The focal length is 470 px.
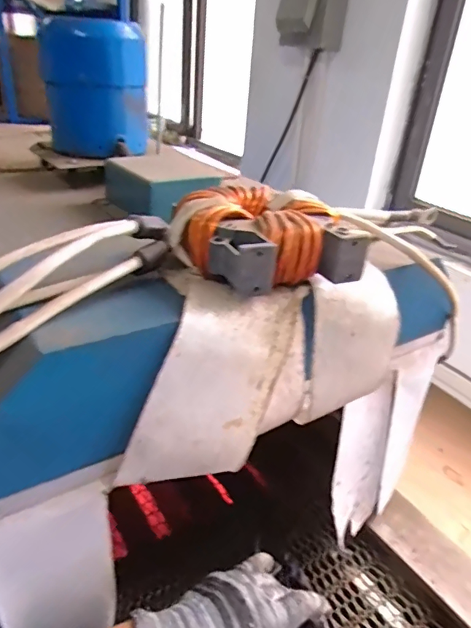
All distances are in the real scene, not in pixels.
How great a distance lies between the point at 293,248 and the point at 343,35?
50.38 inches

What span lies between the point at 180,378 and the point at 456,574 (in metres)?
0.414

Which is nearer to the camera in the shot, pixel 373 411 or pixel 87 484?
pixel 87 484

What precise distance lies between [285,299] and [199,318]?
0.222 feet

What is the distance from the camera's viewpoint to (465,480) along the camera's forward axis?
911mm

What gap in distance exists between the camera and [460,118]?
1.190m

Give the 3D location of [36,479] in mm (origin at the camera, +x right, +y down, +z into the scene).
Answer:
(-119, 99, 282)

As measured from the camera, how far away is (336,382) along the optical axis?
0.366m

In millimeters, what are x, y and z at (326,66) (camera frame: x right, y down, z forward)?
(266, -725, 1376)

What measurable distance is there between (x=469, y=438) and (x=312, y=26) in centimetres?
113.6

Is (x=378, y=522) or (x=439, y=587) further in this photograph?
(x=378, y=522)

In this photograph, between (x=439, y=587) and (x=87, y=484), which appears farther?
(x=439, y=587)

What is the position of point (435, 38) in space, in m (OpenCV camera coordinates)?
(0.485, -0.669, 1.141)

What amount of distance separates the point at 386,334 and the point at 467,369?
813mm

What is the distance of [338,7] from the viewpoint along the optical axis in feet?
4.183

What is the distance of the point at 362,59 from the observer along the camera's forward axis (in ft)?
4.540

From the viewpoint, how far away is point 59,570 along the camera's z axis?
308 millimetres

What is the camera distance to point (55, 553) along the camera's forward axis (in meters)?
0.302

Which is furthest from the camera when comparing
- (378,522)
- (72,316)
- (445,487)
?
(445,487)

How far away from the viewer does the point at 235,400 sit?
307 mm

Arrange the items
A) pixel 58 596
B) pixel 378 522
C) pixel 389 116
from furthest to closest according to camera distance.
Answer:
pixel 389 116, pixel 378 522, pixel 58 596

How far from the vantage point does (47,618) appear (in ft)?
1.038

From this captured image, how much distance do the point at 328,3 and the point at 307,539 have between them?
51.96 inches
